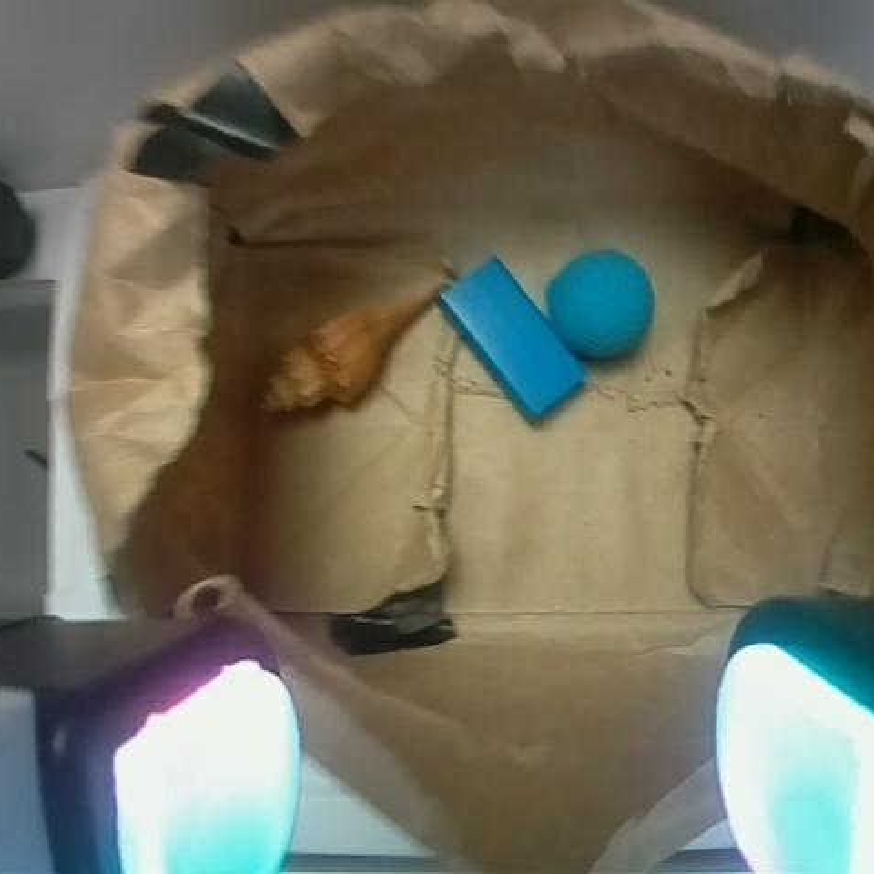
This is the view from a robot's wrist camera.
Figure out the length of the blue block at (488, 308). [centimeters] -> About 6.1 cm.
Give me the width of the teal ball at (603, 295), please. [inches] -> About 1.5 in.
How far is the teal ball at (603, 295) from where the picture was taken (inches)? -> About 8.5 in.
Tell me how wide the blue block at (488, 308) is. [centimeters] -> About 3.0 cm.
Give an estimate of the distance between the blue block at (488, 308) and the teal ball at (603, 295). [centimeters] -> About 4.5 cm.
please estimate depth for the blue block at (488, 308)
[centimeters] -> About 23.5 cm.
